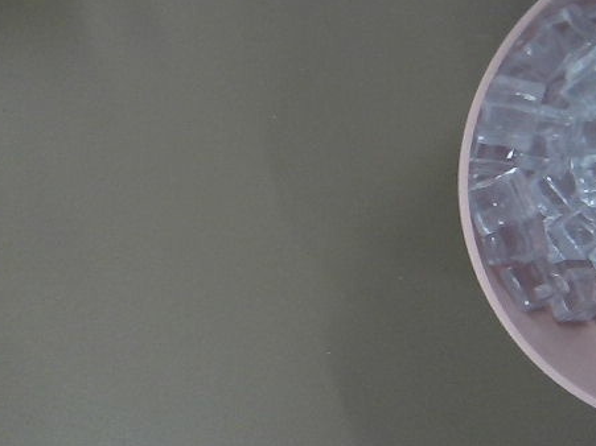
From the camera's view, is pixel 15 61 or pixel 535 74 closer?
pixel 535 74

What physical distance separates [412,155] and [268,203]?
84 millimetres

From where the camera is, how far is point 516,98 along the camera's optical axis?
0.255 m

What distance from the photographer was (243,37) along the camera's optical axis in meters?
0.337

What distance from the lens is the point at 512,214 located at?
274 millimetres

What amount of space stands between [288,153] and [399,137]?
62 mm

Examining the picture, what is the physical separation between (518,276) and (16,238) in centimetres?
27.3

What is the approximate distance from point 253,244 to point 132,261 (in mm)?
69

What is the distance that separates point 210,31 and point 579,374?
0.822 feet

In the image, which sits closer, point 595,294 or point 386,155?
point 595,294

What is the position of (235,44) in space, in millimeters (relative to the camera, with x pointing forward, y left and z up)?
(337, 34, 99)

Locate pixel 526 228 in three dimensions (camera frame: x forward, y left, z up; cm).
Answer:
(27.9, -10.4, -0.3)

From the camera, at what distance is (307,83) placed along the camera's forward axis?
0.337 meters

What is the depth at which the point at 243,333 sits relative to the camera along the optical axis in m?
0.349

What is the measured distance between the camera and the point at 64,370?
1.170 feet

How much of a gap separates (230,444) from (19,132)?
8.43 inches

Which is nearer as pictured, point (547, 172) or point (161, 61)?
point (547, 172)

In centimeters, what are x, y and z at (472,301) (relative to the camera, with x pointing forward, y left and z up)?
(34.0, -9.6, -4.3)

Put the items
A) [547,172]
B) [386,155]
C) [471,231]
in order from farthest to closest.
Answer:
[386,155], [547,172], [471,231]

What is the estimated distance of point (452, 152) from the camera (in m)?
0.335

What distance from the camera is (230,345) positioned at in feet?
1.147

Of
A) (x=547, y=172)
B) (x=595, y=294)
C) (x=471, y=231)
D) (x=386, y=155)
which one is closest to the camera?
(x=471, y=231)

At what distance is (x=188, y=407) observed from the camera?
0.354 m
